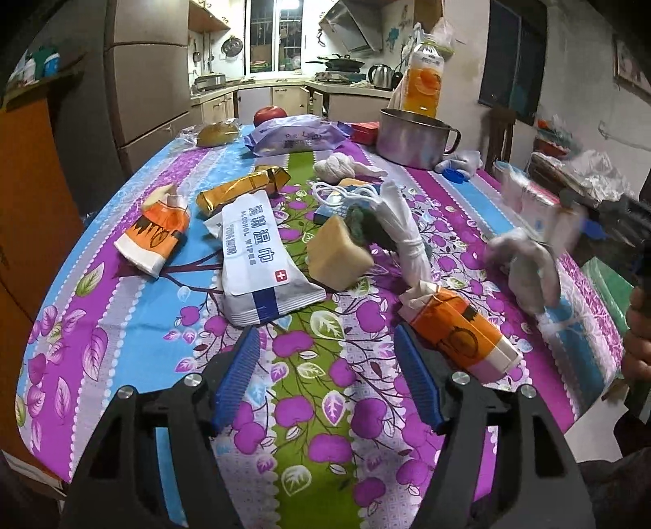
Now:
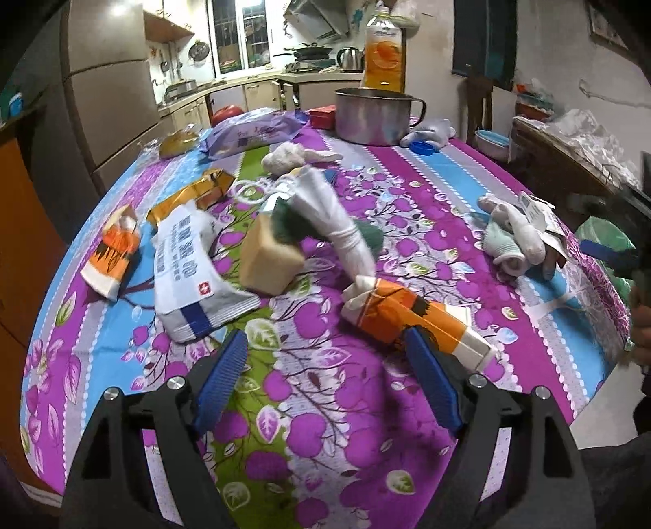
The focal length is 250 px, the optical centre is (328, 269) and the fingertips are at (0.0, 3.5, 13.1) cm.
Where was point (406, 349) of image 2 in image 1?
[450, 349]
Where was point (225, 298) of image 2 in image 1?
[297, 287]
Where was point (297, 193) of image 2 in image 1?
[384, 202]
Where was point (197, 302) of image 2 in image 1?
[272, 287]
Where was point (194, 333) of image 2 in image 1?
[260, 318]
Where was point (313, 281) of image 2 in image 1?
[371, 283]
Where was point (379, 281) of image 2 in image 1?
[440, 287]
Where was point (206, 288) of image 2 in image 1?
[282, 276]
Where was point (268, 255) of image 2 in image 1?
[346, 254]
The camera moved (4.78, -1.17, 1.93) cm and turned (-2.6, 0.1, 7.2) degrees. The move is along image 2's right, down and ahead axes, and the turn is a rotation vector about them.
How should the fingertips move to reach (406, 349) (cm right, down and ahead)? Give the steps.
Match in image 1: (450, 349)
Lens distortion: too large to triangulate
Depth ≈ 11.9 cm
Right of the camera ≈ 4.0 cm
Down from the camera ≈ 4.1 cm
From the fingertips = (right, down, depth) - fingertips = (4.0, 4.1, 11.9) - (0.0, 3.5, 13.1) = (4.0, 0.6, -1.2) cm
Would closing now pinch that exact spot? maybe
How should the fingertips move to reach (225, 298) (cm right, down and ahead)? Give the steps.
Match in image 1: (297, 287)
Lens distortion: too large to triangulate
Depth ≈ 15.4 cm
Right of the camera ≈ -6.8 cm
Down from the camera ≈ 1.9 cm
From the fingertips = (right, down, depth) - fingertips = (-6.8, 1.9, 15.4) - (0.0, 3.5, 13.1) = (-6.8, -1.6, 2.3) cm
Would closing now pinch that exact spot? no
